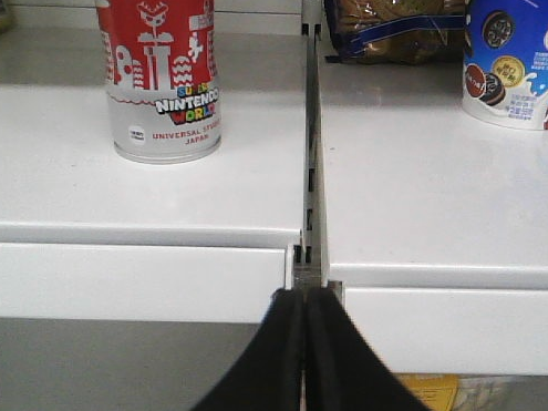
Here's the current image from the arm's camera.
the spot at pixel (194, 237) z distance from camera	0.206 metres.
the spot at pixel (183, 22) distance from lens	0.231 metres.
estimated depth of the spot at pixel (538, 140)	0.279 metres.
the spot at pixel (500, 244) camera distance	0.194 metres.
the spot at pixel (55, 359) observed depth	0.564 metres.
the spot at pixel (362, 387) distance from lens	0.078 metres.
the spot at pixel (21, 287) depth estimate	0.209 metres.
